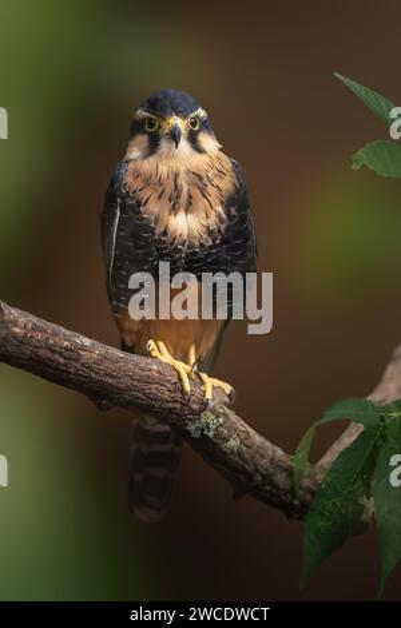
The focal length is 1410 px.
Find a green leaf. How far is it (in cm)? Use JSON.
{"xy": [340, 500], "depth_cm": 96.2}
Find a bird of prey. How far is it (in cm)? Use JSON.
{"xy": [182, 234], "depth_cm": 110.8}
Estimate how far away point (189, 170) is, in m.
1.130
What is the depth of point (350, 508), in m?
0.960
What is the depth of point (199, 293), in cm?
113.8
